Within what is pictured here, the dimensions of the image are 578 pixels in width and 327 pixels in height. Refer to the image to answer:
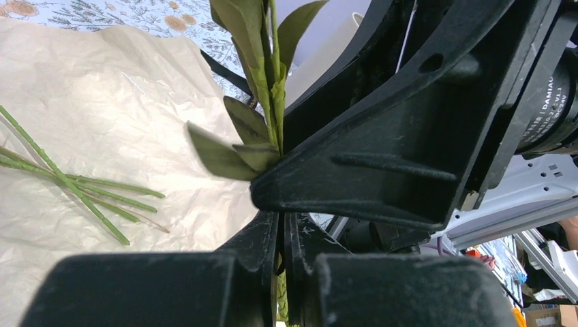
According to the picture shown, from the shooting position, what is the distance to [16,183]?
0.288 meters

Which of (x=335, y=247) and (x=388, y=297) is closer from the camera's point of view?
(x=388, y=297)

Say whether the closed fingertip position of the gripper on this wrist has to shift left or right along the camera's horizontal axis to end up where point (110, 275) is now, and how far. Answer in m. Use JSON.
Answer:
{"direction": "left", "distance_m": 0.017}

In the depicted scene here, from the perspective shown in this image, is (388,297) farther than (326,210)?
No

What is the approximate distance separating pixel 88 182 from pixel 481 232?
73.3 centimetres

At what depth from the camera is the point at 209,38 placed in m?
0.588

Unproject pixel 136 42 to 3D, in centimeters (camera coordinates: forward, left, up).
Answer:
(43.2, 22.9, 18.5)

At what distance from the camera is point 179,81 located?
0.451 metres

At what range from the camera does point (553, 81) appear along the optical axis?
0.122 metres

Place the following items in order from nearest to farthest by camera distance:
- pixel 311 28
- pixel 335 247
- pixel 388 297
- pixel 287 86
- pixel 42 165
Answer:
pixel 388 297
pixel 335 247
pixel 42 165
pixel 287 86
pixel 311 28

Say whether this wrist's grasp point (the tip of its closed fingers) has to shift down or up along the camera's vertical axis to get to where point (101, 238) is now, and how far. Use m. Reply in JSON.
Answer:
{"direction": "down", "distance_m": 0.057}

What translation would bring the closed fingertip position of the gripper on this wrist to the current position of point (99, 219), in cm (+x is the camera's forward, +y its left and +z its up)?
(15.7, 19.9, -3.7)

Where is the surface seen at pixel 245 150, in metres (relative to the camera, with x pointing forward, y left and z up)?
(0.107, 0.017, 0.006)

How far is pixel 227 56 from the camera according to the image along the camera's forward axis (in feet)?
1.941

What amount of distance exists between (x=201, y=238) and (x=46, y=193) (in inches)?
6.67

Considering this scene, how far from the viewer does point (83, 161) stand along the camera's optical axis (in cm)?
33.3

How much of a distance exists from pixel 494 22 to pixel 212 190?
0.382m

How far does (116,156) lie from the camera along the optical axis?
359 mm

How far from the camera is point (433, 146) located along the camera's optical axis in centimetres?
11.5

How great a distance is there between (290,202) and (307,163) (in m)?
0.017

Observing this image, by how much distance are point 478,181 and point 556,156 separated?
356 millimetres

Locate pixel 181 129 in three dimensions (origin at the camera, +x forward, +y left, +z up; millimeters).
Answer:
(437, 163, 55)

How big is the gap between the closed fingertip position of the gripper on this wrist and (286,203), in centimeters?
3.8

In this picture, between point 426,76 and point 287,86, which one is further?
point 287,86

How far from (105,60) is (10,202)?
228mm

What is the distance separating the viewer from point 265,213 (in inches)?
4.43

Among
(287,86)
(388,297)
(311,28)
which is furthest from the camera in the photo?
(311,28)
